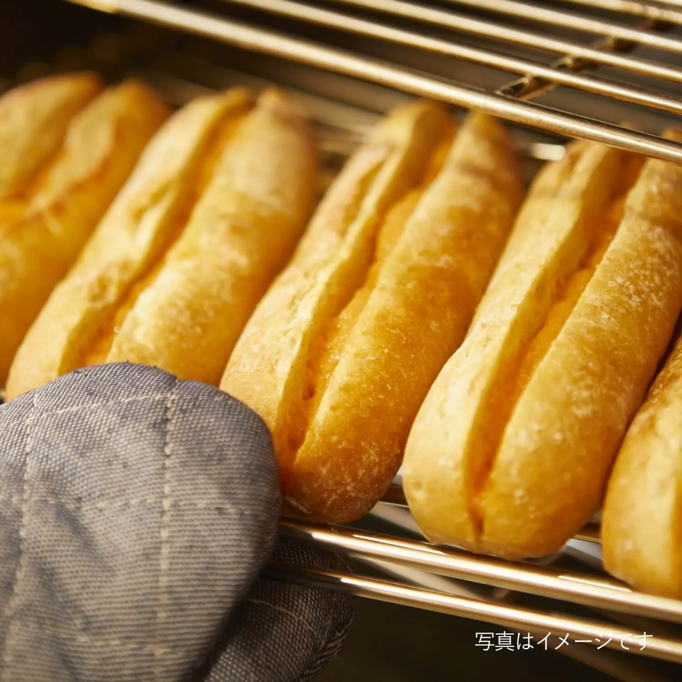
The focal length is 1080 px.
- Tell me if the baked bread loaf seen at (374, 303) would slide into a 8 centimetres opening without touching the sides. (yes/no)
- Yes.
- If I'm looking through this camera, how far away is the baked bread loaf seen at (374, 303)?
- 31.8 centimetres.
